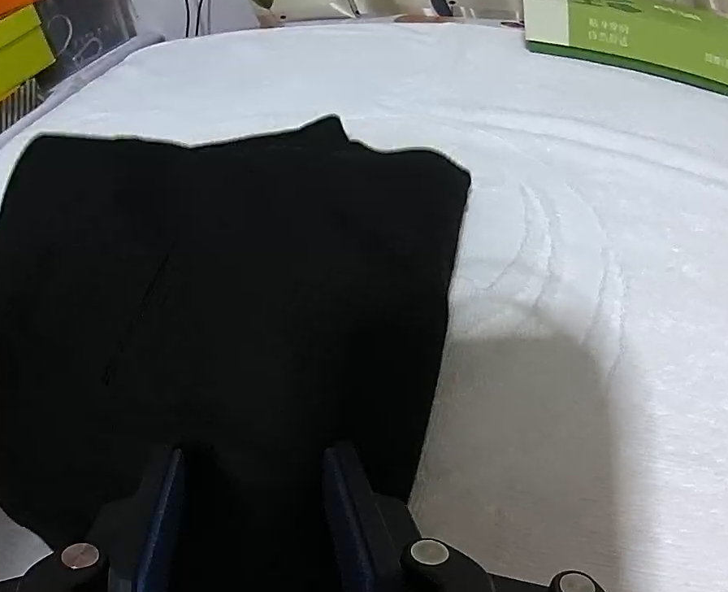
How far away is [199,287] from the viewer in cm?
17.1

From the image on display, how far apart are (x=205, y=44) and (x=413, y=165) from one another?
1.324ft

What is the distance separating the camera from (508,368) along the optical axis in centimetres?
16.1

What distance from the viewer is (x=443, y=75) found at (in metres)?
0.340

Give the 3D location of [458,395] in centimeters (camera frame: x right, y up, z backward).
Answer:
(3.1, -3.1, -15.6)

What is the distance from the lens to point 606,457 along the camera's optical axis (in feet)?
0.441

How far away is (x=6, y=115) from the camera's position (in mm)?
475

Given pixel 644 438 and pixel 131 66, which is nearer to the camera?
pixel 644 438

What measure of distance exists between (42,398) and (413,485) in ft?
0.424

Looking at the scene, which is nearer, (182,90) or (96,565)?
(96,565)

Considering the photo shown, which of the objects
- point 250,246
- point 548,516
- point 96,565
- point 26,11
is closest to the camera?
point 96,565

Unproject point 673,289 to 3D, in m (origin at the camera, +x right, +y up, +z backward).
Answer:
(0.129, 0.005, -0.178)

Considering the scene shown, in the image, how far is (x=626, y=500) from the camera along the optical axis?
0.406ft

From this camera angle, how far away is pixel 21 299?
182 millimetres

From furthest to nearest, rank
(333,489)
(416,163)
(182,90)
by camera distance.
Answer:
(182,90) → (416,163) → (333,489)

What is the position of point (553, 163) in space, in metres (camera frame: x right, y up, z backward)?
(0.102, 0.069, -0.245)

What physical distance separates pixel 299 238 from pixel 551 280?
0.323ft

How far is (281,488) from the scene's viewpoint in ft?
0.391

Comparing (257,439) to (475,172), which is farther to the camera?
(475,172)

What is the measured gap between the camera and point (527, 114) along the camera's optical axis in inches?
11.25

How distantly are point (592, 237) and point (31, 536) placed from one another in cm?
24.6

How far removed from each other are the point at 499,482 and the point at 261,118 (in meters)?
0.273

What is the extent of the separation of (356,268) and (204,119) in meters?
0.227
